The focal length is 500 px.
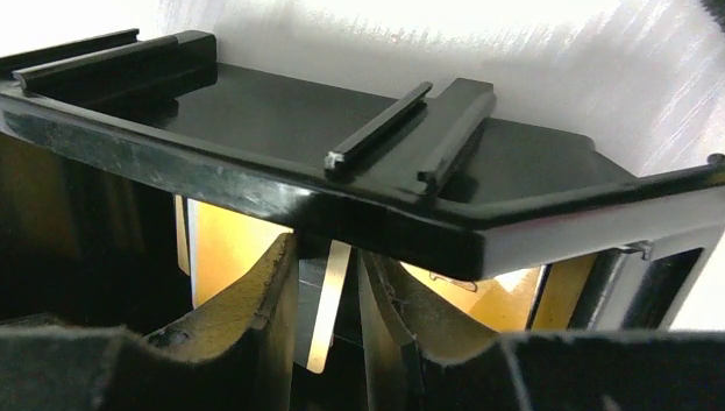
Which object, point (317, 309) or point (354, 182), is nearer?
point (354, 182)

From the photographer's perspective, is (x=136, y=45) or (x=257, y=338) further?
(x=136, y=45)

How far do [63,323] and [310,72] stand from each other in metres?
0.11

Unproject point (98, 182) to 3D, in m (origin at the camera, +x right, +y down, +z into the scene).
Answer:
(-0.085, -0.007, 0.155)

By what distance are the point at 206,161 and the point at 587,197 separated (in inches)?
2.33

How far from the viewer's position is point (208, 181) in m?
0.08

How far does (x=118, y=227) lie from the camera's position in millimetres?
170

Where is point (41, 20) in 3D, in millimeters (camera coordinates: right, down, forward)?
(-129, -75, 191)

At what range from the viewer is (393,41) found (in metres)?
0.14

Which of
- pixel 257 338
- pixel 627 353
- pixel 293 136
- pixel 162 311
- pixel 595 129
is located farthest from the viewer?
pixel 162 311

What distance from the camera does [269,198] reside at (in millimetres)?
79

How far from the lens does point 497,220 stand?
7.0cm

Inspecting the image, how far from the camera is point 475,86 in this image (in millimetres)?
131

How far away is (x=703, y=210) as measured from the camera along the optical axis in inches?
3.51

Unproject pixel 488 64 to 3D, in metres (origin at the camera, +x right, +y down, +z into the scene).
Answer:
(0.033, -0.037, 0.133)

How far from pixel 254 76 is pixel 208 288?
0.230 ft

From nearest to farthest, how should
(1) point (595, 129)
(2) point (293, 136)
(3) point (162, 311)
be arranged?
(2) point (293, 136), (1) point (595, 129), (3) point (162, 311)

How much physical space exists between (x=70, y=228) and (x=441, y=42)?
0.411 feet

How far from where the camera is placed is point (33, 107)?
9.3 centimetres

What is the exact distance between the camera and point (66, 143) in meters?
0.09

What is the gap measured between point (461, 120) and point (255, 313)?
5.8cm

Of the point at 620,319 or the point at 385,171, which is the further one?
the point at 620,319

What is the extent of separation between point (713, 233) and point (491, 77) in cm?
6.2
